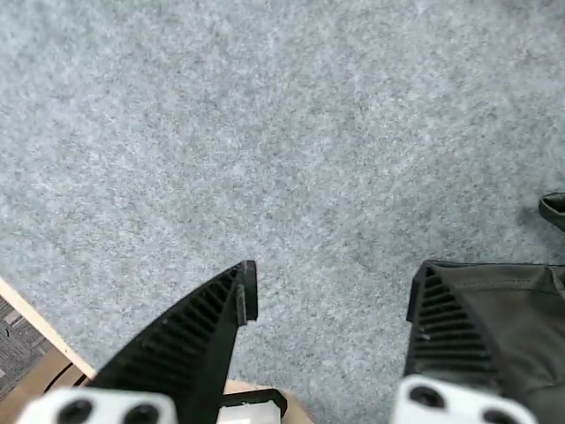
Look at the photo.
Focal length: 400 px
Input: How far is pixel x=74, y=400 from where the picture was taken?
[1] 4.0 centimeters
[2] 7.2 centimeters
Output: [2] 7.2 centimeters
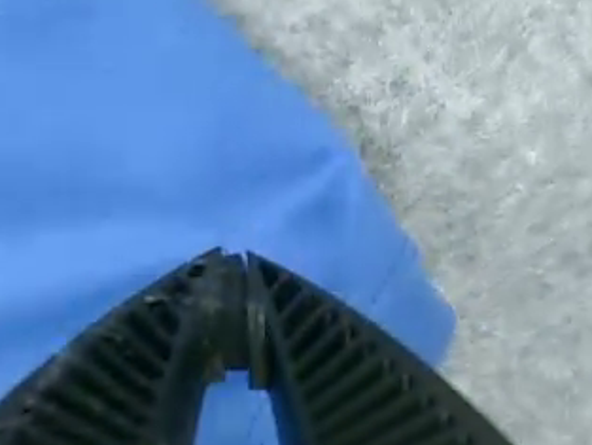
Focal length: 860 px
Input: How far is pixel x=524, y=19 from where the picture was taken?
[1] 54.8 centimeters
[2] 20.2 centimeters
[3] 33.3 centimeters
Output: [2] 20.2 centimeters
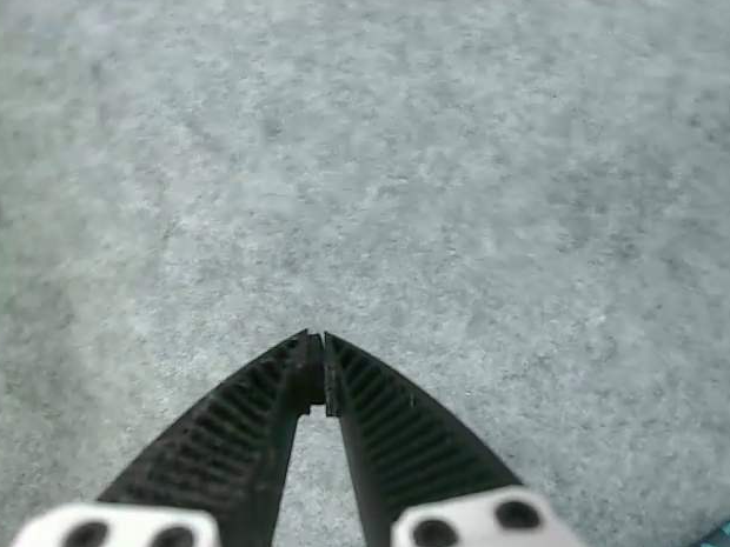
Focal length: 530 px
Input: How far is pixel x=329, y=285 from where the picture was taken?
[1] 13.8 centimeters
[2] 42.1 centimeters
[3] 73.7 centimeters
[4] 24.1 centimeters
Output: [4] 24.1 centimeters
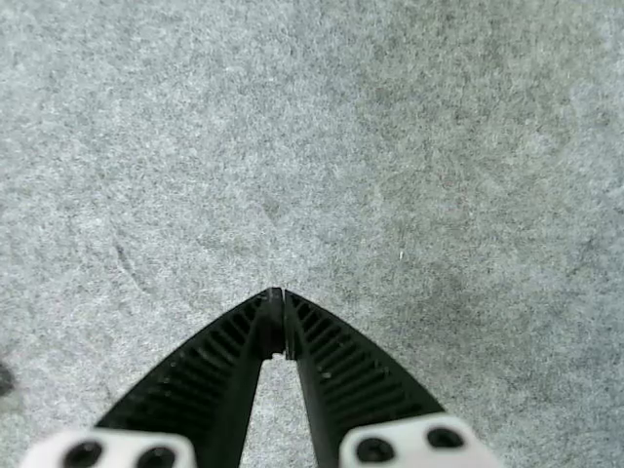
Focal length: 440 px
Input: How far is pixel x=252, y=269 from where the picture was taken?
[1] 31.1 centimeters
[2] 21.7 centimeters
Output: [2] 21.7 centimeters
